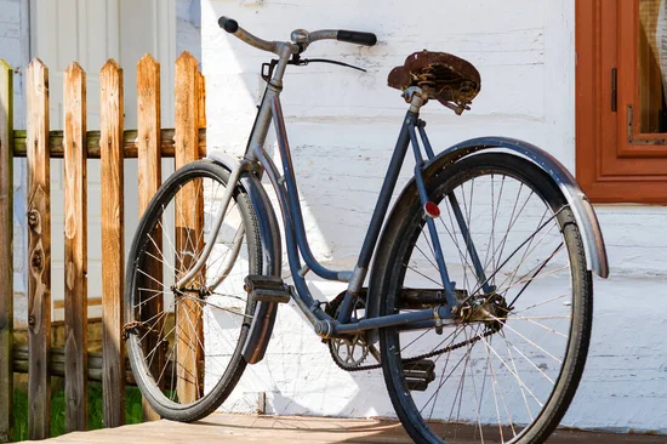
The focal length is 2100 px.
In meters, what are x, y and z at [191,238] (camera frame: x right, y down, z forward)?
(-0.55, 0.06, 8.14)

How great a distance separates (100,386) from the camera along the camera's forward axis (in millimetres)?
12124

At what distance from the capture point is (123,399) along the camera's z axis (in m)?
8.58

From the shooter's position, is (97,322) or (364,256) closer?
(364,256)

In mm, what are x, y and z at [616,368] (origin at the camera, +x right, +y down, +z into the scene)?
(958, 495, 7110)

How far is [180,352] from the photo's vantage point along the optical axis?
8224 mm

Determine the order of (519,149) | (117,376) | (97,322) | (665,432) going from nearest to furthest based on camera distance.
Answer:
(519,149) → (665,432) → (117,376) → (97,322)

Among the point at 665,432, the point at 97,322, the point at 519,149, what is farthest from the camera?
the point at 97,322

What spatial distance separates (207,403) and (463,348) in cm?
92

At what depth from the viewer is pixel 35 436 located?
9.04m

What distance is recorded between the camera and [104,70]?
8.58 metres

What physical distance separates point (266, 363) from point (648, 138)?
172 cm

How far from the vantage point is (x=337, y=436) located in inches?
274

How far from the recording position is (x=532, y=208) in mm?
7337

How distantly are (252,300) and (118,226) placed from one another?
5.87ft

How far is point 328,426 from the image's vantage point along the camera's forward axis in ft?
24.1

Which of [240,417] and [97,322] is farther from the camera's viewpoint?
[97,322]

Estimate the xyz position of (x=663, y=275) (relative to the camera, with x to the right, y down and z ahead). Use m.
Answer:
(1.11, 0.18, 7.06)

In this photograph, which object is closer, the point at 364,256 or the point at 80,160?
the point at 364,256

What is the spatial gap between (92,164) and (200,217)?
5.68m

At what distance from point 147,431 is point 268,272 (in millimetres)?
750

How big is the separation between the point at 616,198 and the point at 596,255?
6.62 ft

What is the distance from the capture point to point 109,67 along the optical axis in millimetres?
8562
